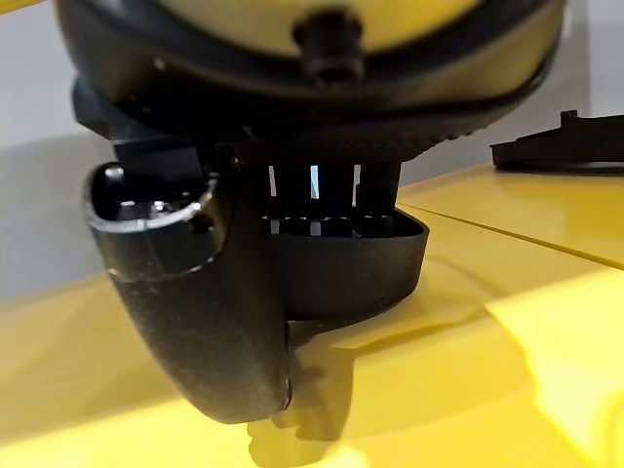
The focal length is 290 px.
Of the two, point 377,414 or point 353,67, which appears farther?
point 377,414

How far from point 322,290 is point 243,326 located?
3.7cm

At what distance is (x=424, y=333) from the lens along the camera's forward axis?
104 mm

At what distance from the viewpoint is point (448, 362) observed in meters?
0.09

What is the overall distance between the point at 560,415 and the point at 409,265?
0.181 ft

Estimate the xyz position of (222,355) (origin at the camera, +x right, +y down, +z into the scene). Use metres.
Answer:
(-0.019, 0.023, 0.062)

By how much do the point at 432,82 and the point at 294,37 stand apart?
0.02 m

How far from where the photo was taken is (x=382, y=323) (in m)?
0.11

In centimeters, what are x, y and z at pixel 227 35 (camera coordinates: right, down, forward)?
(-1.2, -3.0, 4.3)

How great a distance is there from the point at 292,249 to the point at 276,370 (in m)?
0.03

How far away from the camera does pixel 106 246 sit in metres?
0.05

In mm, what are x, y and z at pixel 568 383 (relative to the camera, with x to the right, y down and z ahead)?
(67, 36, 76)

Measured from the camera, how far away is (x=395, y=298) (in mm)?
110

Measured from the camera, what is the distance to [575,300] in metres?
0.10

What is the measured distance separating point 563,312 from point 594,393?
0.03m

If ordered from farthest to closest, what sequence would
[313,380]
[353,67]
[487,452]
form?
[313,380]
[487,452]
[353,67]

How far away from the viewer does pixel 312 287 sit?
0.300 ft

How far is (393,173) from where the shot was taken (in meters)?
0.12

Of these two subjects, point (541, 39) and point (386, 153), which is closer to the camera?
point (541, 39)

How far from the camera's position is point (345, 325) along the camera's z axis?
0.12 metres

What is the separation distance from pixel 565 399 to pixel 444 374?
28mm

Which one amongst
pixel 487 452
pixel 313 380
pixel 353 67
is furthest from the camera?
pixel 313 380

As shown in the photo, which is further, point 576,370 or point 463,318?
point 463,318
